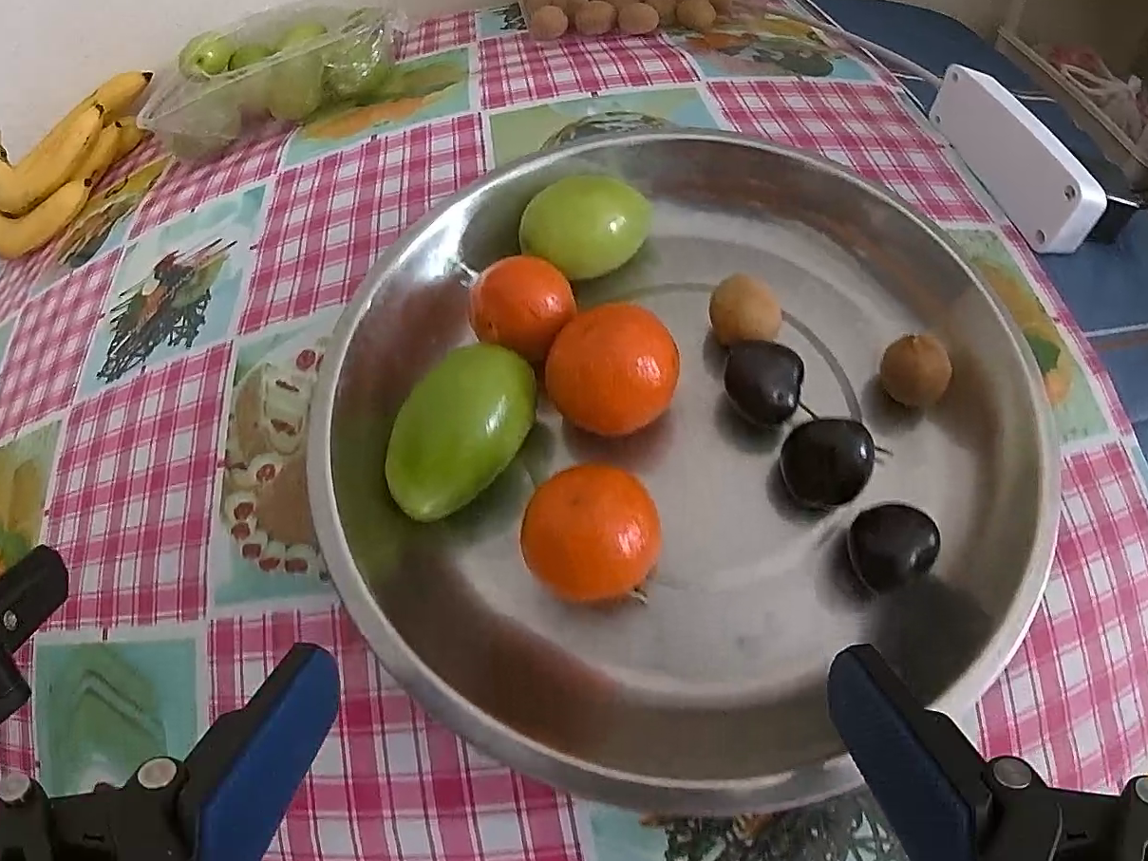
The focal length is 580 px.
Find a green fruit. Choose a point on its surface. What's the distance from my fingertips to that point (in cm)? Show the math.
Where the fingertips would meet: pixel (583, 642), depth: about 12.9 cm
Green fruit: pixel (468, 415), depth: about 16.2 cm
Ahead = object depth - fingertip depth = 16.2 - 12.9 = 3.3 cm
Right of the fingertips: about -3.2 cm
Down from the fingertips: about -5.5 cm
Total distance = sqrt(ahead^2 + right^2 + down^2) = sqrt(3.3^2 + (-3.2)^2 + (-5.5)^2) = 7.2 cm
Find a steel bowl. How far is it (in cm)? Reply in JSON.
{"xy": [685, 698], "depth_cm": 15.4}
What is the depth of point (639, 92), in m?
0.266
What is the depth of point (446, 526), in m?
0.178
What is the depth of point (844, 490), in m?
0.157
